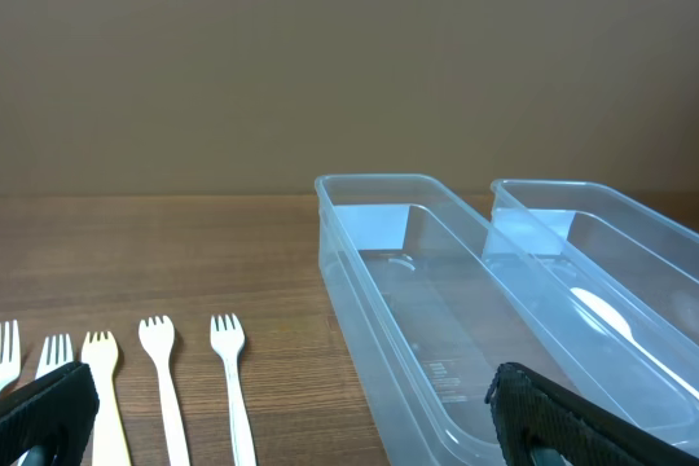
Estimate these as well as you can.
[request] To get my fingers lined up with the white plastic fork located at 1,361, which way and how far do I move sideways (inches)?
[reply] 9.1 inches left
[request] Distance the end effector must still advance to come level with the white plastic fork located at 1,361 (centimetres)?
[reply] 17.8 centimetres
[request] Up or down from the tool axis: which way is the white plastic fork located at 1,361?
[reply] down
